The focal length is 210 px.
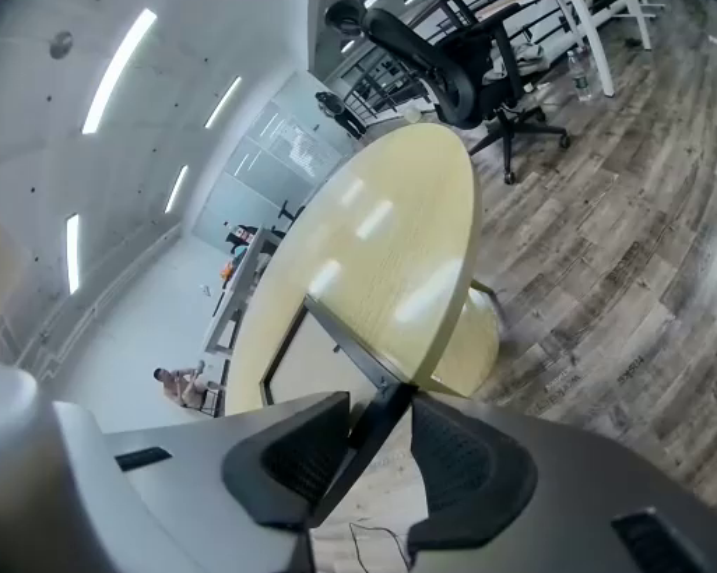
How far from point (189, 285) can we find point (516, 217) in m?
6.11

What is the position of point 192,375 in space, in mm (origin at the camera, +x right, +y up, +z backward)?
(-2675, -1389, -2806)

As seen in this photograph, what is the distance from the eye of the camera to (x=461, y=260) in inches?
4.11

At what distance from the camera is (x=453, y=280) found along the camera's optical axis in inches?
4.08

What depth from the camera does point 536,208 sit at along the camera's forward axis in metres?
0.74

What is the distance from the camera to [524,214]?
773 millimetres

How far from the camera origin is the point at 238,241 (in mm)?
2304

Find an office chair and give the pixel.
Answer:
[413,42]

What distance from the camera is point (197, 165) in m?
4.43

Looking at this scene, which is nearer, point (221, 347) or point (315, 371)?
point (315, 371)

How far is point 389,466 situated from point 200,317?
511.2 centimetres

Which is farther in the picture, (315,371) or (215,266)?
(215,266)

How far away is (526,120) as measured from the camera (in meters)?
0.88

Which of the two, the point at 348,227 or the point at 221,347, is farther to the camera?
the point at 221,347

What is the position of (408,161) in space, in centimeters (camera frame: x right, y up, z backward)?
(5.5, 14.4, -21.8)

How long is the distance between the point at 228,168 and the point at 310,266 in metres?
6.29

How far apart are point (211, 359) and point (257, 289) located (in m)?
4.58

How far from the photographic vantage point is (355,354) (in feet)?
0.43
